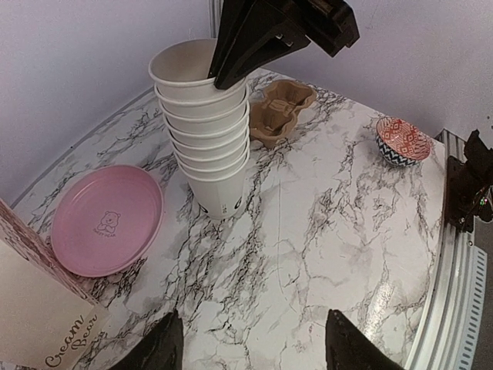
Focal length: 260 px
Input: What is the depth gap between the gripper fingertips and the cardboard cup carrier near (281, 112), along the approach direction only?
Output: Approx. 43.1 cm.
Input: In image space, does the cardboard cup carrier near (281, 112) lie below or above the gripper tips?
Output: Above.
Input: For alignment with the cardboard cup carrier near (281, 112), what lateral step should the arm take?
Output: Right by 5.5 cm.
